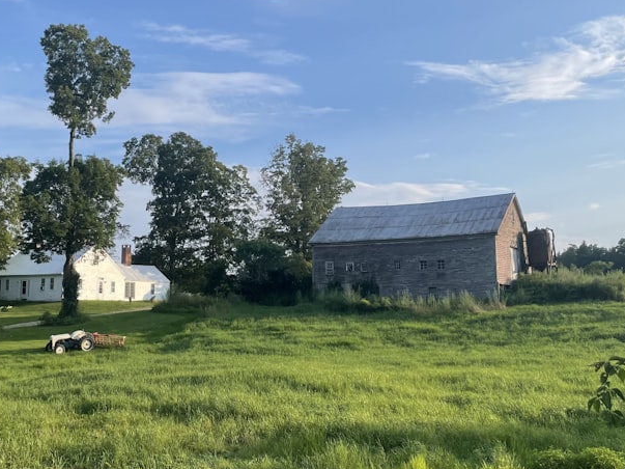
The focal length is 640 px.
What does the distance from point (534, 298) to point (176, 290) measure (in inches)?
897

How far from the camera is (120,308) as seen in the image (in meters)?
49.6

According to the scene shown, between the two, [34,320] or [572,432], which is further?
[34,320]

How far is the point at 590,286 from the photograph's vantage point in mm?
33787

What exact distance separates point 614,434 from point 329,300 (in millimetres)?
26655

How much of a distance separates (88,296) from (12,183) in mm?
23209

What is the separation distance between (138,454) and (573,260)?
190ft

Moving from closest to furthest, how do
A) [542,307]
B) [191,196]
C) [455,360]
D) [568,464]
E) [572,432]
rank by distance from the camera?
[568,464]
[572,432]
[455,360]
[542,307]
[191,196]

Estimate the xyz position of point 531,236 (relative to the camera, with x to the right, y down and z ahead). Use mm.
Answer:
(14259, 71, 43407)

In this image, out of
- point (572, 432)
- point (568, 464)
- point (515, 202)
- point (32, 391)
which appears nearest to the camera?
point (568, 464)

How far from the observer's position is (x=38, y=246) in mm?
38731

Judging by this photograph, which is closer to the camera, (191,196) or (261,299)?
(261,299)

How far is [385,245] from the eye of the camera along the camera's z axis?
131 feet

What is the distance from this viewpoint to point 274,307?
1518 inches

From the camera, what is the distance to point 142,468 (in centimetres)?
805

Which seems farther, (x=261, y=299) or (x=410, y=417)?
(x=261, y=299)

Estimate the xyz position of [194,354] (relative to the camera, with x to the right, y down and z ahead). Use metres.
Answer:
(-4.03, 4.06, 21.51)

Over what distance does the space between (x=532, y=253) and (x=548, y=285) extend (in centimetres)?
850

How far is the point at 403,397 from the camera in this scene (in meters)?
12.6

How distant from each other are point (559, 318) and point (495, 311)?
363 centimetres

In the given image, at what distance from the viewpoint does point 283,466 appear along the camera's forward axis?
8.00 metres

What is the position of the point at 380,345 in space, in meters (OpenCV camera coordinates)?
(2.43, 3.98, 23.48)

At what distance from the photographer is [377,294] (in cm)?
3952
